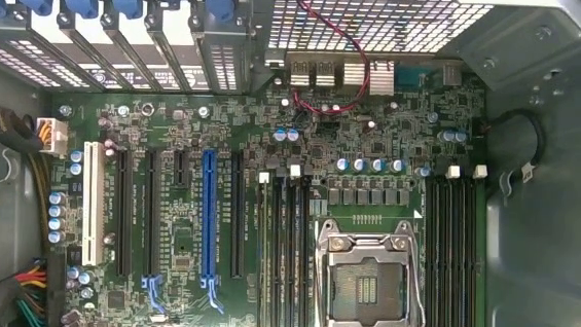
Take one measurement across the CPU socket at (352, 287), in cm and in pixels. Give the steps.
Real size ≈ 7.7 cm
Edges: (316, 289), (418, 284)
Size in the image = √((418 − 316)² + (289 − 284)²) = 102 px
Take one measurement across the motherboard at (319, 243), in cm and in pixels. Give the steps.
Real size ≈ 31.6 cm
Edges: (57, 250), (482, 240)
Size in the image = √((482 − 57)² + (250 − 240)²) = 425 px
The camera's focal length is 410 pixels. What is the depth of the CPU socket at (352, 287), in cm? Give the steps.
Distance = focal length × real size ÷ size in the image = 410 × 7.7 ÷ 102 = 31.0 cm
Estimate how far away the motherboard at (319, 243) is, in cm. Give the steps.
Distance = focal length × real size ÷ size in the image = 410 × 31.6 ÷ 425 = 30.5 cm
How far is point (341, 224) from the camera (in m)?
0.301
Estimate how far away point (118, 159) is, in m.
0.289
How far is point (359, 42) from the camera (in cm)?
25.2
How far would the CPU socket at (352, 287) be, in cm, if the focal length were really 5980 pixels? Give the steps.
Distance = focal length × real size ÷ size in the image = 5980 × 7.7 ÷ 102 = 451.4 cm
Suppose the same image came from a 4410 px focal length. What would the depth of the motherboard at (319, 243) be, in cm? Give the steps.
Distance = focal length × real size ÷ size in the image = 4410 × 31.6 ÷ 425 = 327.9 cm
